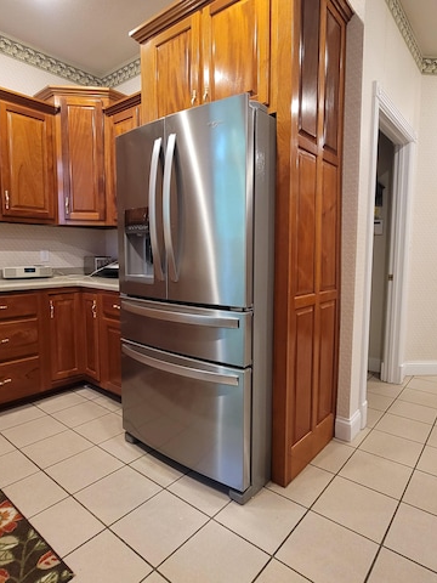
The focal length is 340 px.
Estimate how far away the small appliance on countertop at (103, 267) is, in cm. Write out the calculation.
Opposite edges: (83, 265), (118, 266)
True size ≈ 35.2 cm
Size in pixels = √((118 − 83)² + (266 − 265)²) = 35 px
Depth = focal length × true size / size in pixels = 340 × 35.2 / 35 = 341.9 cm
